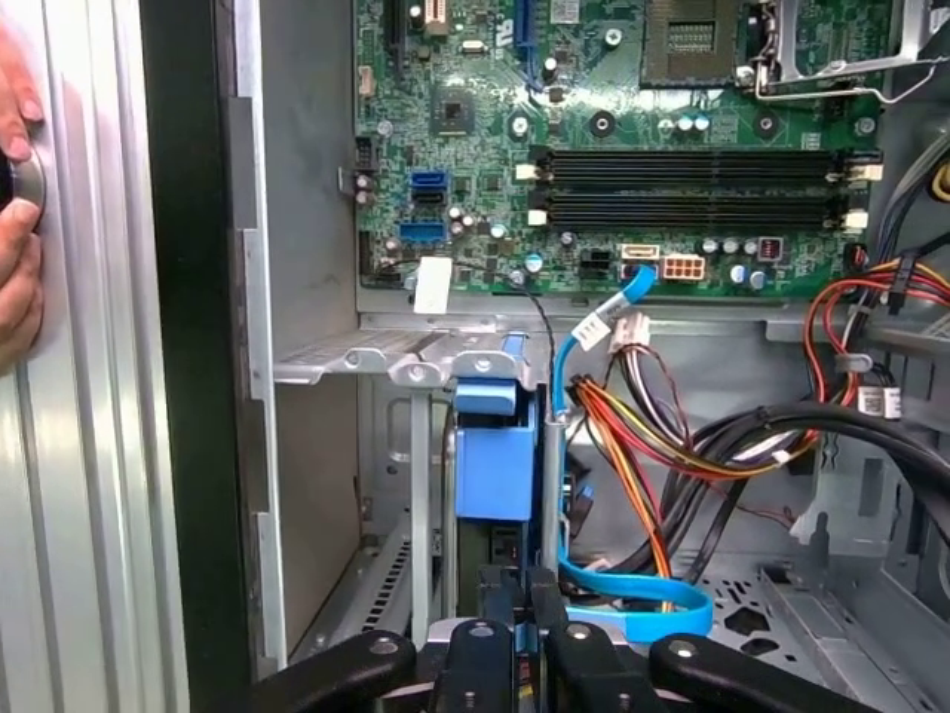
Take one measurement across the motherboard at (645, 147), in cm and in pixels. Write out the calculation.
Real span ≈ 24.1 cm
Edges: (357, 143), (876, 151)
Span in the image = √((876 − 357)² + (151 − 143)²) = 519 px
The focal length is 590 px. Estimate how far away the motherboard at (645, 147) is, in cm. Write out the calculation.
Depth = focal length × real span / span in the image = 590 × 24.1 / 519 = 27.4 cm
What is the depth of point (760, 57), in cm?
26.6
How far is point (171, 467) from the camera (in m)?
0.157
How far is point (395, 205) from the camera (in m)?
0.297
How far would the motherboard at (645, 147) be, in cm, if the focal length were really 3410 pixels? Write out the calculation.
Depth = focal length × real span / span in the image = 3410 × 24.1 / 519 = 158.3 cm
